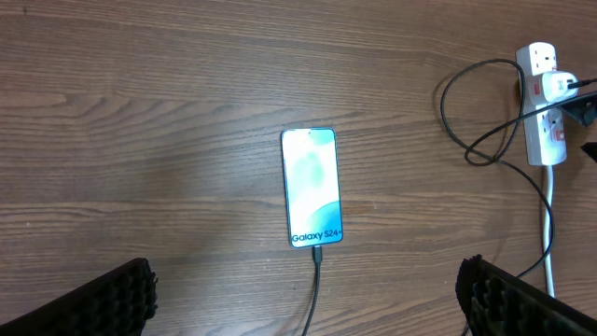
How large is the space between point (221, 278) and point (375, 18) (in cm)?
42.7

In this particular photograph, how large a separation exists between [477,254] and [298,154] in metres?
0.343

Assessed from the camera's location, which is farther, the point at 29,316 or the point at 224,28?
the point at 224,28

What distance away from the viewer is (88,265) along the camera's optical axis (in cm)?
34.4

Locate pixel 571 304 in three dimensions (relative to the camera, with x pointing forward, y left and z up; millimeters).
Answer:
(546, -494, -247)

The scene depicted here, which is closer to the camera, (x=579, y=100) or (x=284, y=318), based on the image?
(x=284, y=318)

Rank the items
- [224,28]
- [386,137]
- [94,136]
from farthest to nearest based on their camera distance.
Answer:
[386,137]
[224,28]
[94,136]

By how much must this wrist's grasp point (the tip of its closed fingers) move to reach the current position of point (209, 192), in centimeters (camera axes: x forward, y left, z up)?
(28.7, 11.2, 0.3)

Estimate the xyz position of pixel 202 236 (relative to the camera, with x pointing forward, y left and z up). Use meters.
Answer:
(0.379, 0.121, -0.085)

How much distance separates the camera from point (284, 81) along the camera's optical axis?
41.2cm

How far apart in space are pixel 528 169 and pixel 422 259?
0.855 feet

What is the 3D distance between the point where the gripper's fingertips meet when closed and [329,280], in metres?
0.353

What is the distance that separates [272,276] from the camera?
0.402 m

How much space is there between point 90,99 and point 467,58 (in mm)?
549

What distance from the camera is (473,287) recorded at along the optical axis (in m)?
0.085

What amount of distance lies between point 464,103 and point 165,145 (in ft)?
1.496

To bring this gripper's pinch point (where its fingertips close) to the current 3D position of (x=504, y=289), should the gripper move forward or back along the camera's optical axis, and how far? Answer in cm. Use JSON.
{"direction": "back", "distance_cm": 2.2}

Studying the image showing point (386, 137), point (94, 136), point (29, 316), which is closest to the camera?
point (29, 316)

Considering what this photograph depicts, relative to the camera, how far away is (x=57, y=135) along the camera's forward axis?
0.339 m

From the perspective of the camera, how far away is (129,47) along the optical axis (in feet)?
1.186

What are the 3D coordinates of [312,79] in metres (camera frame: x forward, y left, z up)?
(0.422, -0.018, 0.124)

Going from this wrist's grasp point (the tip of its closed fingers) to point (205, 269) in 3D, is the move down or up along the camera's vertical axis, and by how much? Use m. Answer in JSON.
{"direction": "down", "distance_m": 0.092}

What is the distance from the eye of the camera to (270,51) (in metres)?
0.408

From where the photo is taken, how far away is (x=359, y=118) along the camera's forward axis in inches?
17.35

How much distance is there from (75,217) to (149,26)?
0.242 meters

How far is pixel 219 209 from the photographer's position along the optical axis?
38.5 centimetres
